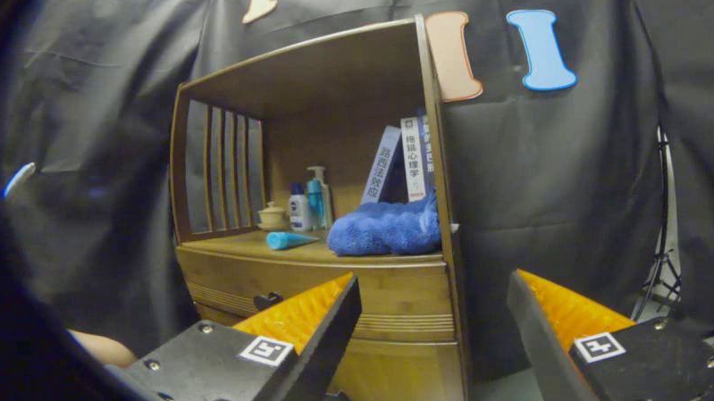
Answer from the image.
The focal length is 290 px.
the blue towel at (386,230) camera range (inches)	15.0
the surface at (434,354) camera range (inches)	14.3
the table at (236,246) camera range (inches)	22.6
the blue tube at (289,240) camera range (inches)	20.1
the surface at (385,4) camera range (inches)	28.7
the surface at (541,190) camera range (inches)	24.2
